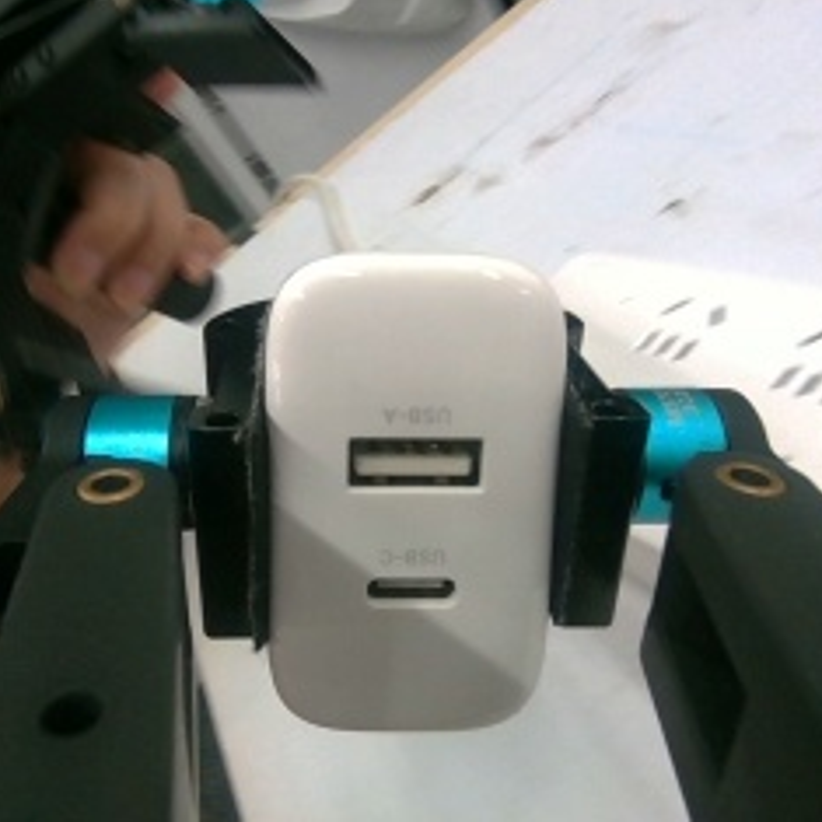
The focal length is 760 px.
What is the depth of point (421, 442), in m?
0.089
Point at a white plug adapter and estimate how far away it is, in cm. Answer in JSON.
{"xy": [414, 341], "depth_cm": 8.7}
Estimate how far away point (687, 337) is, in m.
0.216
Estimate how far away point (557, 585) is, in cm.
9.5
